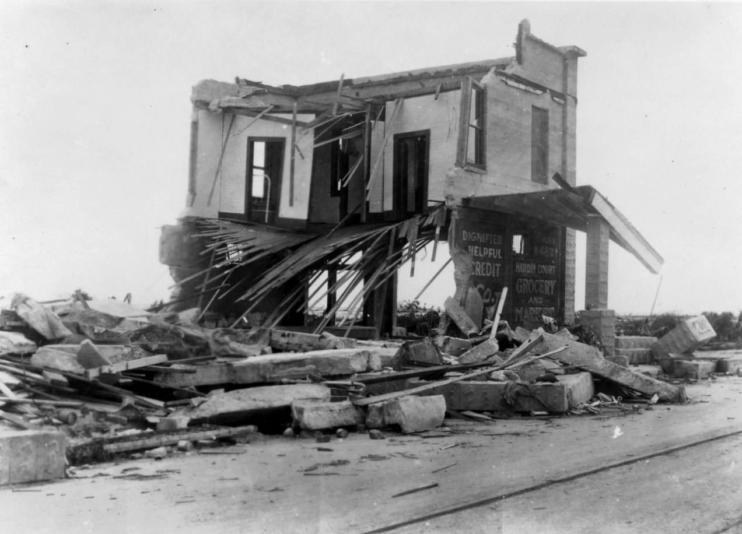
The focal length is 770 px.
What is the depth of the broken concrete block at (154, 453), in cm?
657.4
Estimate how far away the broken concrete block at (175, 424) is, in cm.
750.8
